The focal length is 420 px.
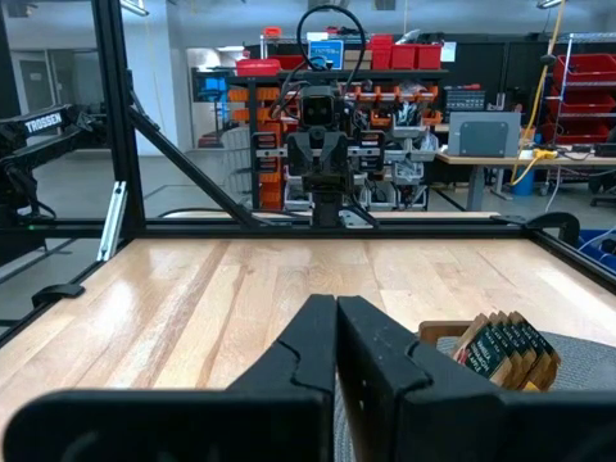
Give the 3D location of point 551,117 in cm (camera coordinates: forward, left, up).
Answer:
(363.1, -207.3, 96.8)

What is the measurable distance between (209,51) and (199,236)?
3708 mm

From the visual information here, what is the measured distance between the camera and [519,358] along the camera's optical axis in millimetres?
283

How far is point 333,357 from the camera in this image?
7.0cm

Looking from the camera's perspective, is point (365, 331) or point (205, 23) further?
point (205, 23)

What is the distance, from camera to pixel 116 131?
2.258 feet

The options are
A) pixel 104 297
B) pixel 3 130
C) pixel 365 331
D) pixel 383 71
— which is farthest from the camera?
pixel 383 71

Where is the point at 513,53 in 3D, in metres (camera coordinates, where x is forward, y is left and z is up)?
(3.555, -1.722, 1.487)

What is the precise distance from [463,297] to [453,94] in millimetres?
3294

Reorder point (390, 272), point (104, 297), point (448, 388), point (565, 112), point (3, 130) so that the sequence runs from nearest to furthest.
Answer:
1. point (448, 388)
2. point (104, 297)
3. point (390, 272)
4. point (3, 130)
5. point (565, 112)

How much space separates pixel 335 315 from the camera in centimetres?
8.9

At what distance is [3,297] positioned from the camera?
217.7 cm

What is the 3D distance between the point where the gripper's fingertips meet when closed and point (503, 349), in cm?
23.4

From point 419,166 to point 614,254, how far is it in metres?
1.263

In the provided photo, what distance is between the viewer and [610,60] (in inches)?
139.68

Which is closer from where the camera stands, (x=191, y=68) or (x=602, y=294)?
(x=602, y=294)

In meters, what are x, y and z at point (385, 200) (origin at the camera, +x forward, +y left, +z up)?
(2.148, -0.392, 0.152)

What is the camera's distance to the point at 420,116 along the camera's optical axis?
206.6 centimetres

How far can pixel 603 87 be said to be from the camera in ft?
11.781

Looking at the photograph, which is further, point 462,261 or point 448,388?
point 462,261

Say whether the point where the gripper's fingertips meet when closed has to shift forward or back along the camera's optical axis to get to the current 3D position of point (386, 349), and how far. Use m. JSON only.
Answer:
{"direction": "back", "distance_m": 0.036}

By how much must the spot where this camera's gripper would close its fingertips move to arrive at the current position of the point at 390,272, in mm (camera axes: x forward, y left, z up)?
(498, -111, -41)

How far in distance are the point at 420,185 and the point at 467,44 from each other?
2105 mm

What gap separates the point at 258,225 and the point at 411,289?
0.319 meters

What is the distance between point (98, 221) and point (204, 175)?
212 mm

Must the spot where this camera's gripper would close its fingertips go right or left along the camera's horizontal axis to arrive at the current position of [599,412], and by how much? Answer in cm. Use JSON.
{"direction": "right", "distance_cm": 1.8}

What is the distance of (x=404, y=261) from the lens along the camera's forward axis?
0.644 m
